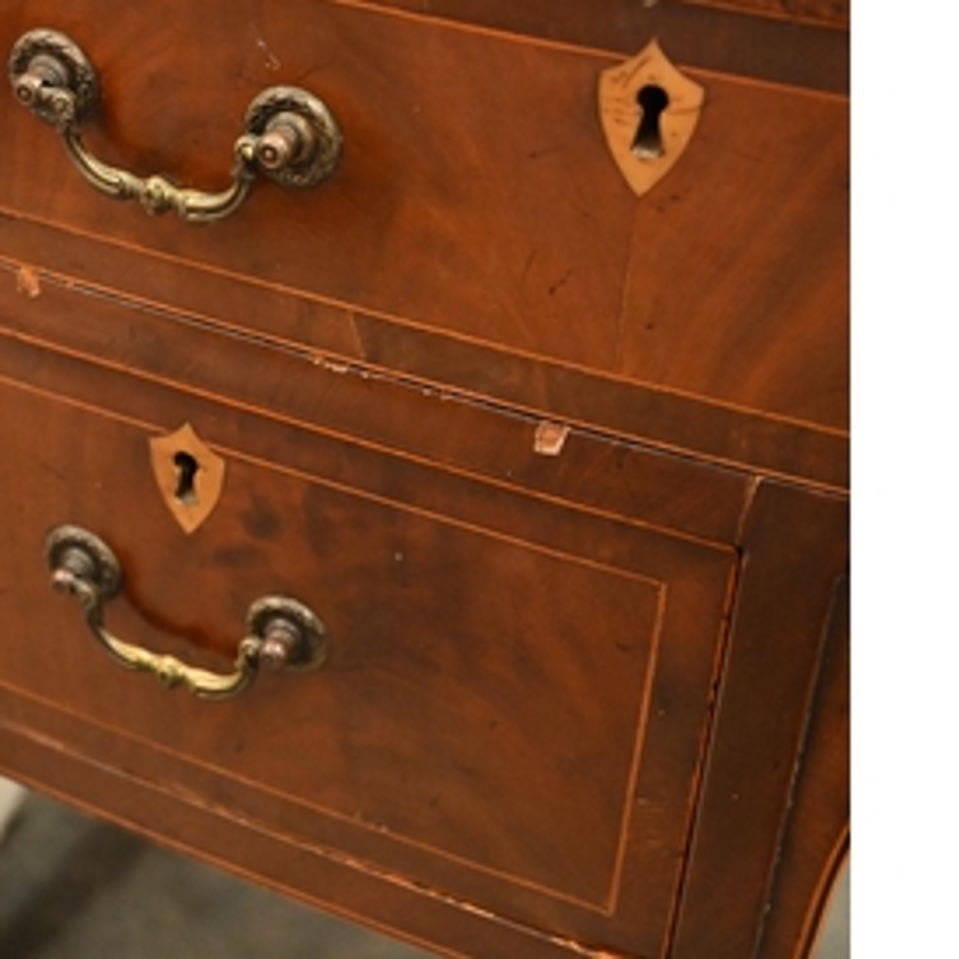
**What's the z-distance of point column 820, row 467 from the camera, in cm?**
roughly 76.2 cm

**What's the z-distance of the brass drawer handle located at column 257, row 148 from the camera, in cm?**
roughly 77.0 cm

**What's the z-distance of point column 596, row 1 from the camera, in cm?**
roughly 73.0 cm

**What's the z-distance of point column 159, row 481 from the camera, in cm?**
roughly 87.3 cm

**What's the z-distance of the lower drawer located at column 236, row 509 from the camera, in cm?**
roughly 86.3 cm

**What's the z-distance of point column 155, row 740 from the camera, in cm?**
roughly 93.0 cm

